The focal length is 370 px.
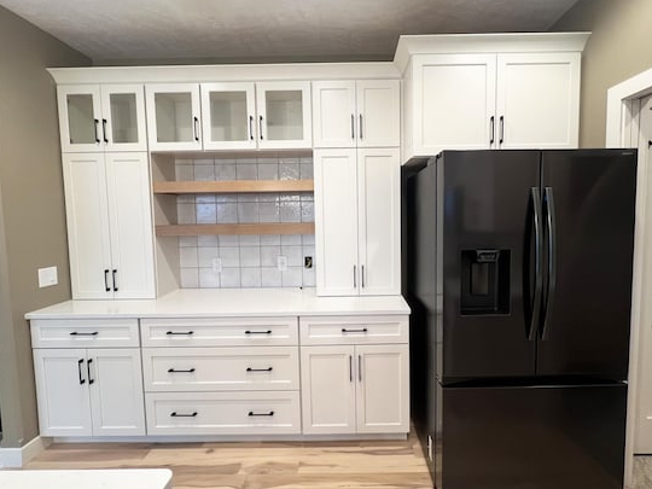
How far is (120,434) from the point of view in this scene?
254cm

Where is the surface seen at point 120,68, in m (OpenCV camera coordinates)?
(-1.40, -1.21, 2.58)

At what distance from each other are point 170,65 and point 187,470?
2758 millimetres

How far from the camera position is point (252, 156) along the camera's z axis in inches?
116

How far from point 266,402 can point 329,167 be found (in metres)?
1.63

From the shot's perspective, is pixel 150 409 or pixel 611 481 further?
pixel 150 409

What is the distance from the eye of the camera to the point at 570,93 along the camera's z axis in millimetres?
2077

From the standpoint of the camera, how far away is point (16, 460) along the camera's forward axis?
2.44 metres

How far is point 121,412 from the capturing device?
2.52 metres

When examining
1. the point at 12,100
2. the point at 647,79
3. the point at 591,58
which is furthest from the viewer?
the point at 12,100

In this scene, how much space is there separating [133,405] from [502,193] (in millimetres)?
2592

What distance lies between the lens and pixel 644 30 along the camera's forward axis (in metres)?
1.64

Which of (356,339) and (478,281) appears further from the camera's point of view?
(356,339)

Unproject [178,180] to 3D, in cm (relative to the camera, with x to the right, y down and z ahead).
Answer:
(-120, -53, 308)

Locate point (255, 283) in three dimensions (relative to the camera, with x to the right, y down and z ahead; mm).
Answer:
(-580, 318, 3110)

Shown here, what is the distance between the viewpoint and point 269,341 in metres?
2.41

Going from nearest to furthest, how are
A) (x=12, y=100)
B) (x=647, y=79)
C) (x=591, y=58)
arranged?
(x=647, y=79)
(x=591, y=58)
(x=12, y=100)

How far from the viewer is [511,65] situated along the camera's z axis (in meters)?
2.09

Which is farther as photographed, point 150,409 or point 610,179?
point 150,409

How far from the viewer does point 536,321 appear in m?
1.74

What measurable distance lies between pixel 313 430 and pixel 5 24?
3153 millimetres

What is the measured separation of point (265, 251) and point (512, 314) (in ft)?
6.42

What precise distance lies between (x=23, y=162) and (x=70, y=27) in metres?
0.96
